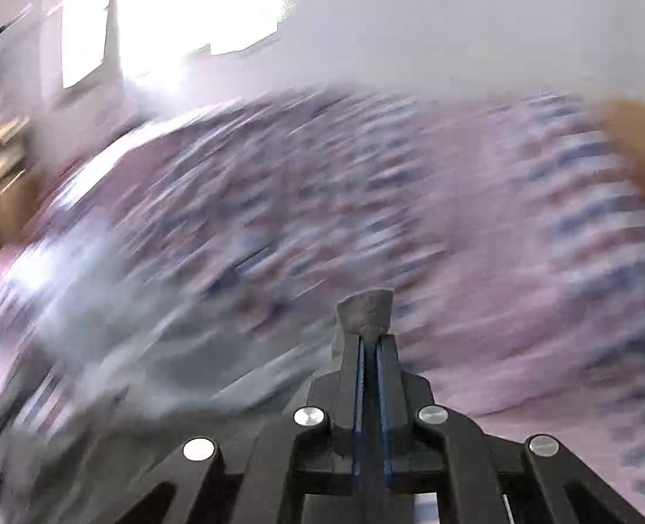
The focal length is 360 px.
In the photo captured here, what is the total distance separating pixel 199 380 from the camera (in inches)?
17.86

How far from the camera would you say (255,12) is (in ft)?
3.127

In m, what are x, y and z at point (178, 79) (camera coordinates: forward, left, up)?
(1.025, 0.503, 0.599)

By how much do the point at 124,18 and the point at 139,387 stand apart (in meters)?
1.099

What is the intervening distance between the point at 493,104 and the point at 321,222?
430 millimetres

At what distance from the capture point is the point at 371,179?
0.675 meters

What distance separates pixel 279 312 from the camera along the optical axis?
21.86 inches

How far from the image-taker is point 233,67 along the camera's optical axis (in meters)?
0.989

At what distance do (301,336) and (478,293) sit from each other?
269mm

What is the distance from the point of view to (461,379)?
456 millimetres

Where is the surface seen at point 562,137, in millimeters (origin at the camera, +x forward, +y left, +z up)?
(444, -369, 195)

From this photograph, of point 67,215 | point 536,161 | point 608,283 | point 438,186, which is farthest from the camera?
point 67,215

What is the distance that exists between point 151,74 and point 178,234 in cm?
78.8

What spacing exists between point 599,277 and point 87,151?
1.537 meters

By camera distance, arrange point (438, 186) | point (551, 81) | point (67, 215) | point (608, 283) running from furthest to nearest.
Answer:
point (551, 81)
point (67, 215)
point (438, 186)
point (608, 283)

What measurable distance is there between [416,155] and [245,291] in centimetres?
41.0

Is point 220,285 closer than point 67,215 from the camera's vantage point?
Yes

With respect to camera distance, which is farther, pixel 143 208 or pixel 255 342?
pixel 143 208

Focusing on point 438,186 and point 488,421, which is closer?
point 488,421

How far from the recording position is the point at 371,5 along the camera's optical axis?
843 mm

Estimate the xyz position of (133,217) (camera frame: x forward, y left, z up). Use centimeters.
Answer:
(67.6, 39.9, 9.0)

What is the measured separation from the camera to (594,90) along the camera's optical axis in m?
0.824

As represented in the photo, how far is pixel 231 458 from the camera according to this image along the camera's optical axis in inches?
2.66
